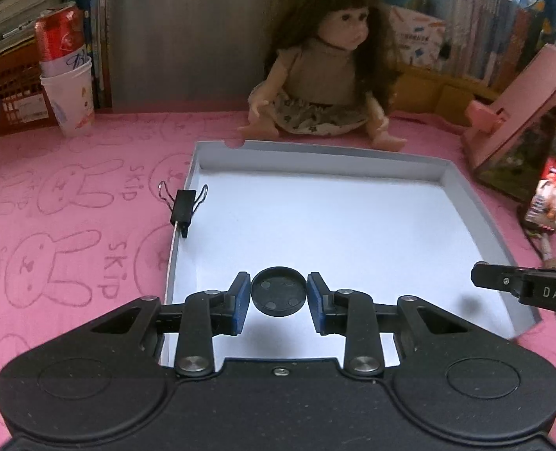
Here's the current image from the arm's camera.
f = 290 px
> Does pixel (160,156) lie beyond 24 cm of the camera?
Yes
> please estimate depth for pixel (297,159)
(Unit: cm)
29.7 cm
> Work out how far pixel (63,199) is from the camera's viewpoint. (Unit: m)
0.245 m
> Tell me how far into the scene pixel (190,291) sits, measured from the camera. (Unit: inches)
7.8 in
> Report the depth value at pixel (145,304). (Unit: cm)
9.1 cm
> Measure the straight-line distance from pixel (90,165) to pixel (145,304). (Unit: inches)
10.9 in
